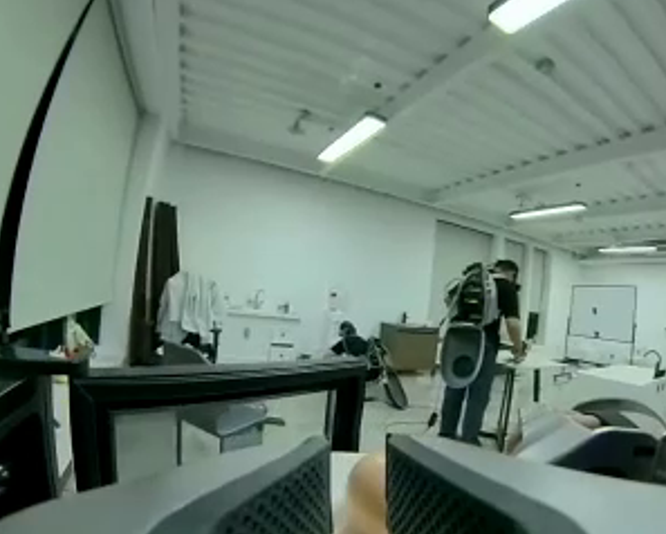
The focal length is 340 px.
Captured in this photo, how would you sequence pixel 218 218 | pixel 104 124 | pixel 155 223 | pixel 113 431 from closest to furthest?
1. pixel 113 431
2. pixel 104 124
3. pixel 155 223
4. pixel 218 218

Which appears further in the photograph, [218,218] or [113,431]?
[218,218]

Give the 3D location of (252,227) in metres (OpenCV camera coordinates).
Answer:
(-1.031, -0.501, 4.278)

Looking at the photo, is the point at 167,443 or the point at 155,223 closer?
the point at 167,443

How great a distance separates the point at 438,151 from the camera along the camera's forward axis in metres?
3.801

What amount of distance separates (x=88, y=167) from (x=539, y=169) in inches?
169.89

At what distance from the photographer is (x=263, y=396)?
39.2 centimetres

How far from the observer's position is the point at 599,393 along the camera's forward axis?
2.947 m

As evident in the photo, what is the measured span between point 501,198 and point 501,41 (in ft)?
10.885

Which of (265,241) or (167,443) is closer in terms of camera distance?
(167,443)

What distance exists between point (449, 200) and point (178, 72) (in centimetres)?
383.4

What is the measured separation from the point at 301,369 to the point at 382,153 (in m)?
4.049

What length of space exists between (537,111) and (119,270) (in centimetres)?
402.7

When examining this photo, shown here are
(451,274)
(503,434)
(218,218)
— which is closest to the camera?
(503,434)

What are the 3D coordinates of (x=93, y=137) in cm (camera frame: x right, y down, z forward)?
(-154.4, -82.6, 188.4)

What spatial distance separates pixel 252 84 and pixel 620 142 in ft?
11.787

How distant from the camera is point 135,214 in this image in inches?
114.52

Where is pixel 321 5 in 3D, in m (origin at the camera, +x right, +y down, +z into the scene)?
(-0.095, -1.676, 1.876)

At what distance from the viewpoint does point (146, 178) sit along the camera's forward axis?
9.653 feet

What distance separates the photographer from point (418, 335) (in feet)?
15.999

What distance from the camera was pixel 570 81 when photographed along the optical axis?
2.068 metres

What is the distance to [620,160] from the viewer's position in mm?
2618

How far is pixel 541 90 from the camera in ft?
7.516
